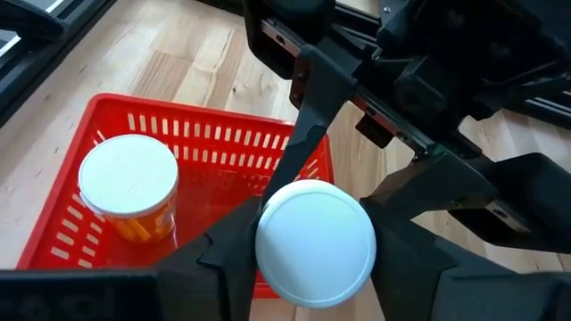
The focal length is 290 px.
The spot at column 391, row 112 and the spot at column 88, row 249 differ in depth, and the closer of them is the spot at column 391, row 112.
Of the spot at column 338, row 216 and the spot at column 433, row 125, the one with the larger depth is the spot at column 433, row 125.
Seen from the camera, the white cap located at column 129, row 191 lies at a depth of 14 cm.
